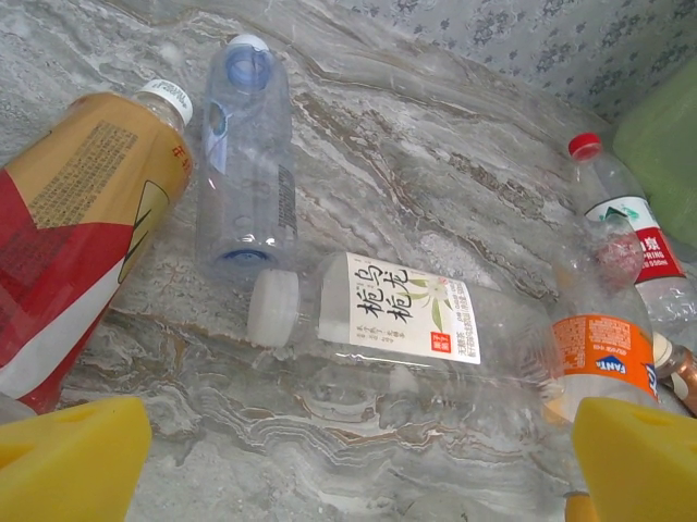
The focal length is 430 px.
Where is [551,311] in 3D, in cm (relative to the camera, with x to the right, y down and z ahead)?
(16.3, 4.1, 35.1)

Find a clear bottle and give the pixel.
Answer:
(248,163)

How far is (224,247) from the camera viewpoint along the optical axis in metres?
0.213

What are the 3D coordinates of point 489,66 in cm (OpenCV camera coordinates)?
(17.8, -25.6, 55.8)

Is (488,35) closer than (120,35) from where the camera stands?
No

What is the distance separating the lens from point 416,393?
269mm

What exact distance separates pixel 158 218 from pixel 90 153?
0.123 ft

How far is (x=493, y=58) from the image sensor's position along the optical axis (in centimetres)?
57.6

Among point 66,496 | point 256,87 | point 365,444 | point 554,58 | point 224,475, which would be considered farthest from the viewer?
point 554,58

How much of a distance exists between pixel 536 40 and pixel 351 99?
334 mm

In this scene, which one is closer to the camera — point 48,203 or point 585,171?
point 48,203

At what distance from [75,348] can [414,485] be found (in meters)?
0.186

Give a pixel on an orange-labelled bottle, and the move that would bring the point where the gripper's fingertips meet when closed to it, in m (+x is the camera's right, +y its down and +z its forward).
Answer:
(601,353), offset (0.159, 0.025, 0.180)

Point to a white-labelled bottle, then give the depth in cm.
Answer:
(398, 313), 23.0 cm

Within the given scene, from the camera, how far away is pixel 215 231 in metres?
0.216

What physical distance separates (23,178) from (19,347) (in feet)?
0.218

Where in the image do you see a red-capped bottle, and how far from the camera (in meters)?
(626, 223), 0.405 meters

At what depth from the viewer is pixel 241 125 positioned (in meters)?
0.253

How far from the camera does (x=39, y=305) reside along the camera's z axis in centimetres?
14.5

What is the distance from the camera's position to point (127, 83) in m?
0.286

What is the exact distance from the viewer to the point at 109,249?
0.168 metres
